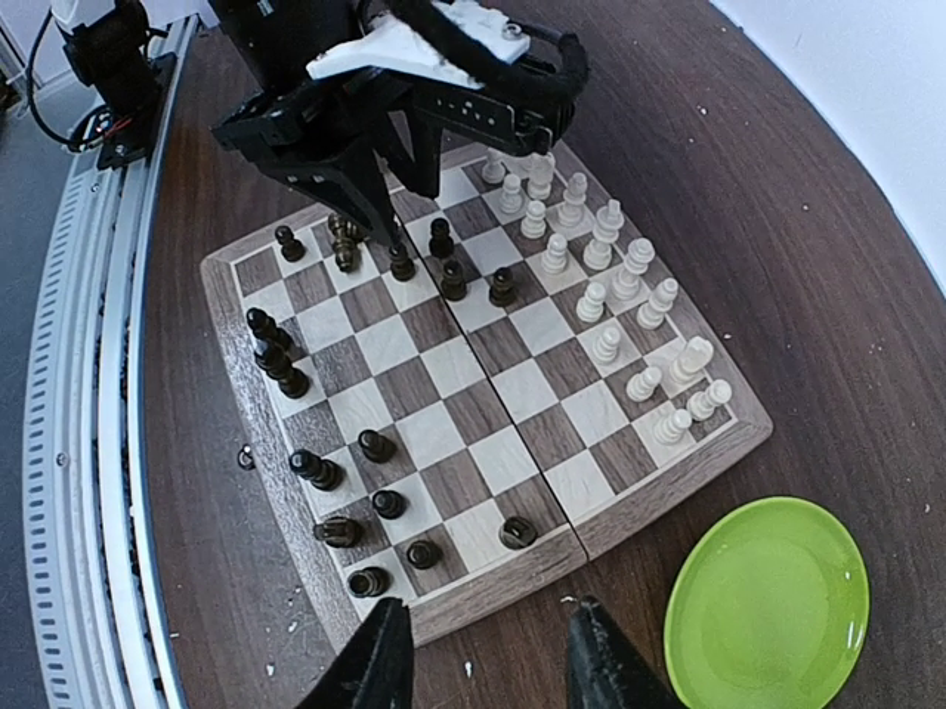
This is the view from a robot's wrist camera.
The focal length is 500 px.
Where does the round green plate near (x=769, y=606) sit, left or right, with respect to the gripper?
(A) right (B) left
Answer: A
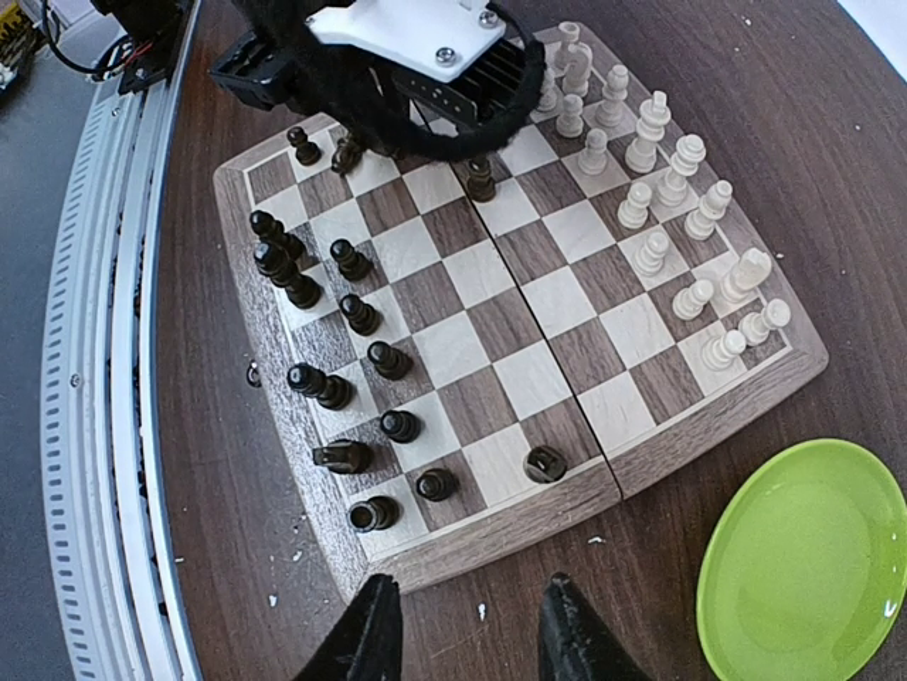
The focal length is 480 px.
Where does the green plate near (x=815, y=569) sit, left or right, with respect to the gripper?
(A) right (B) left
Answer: A
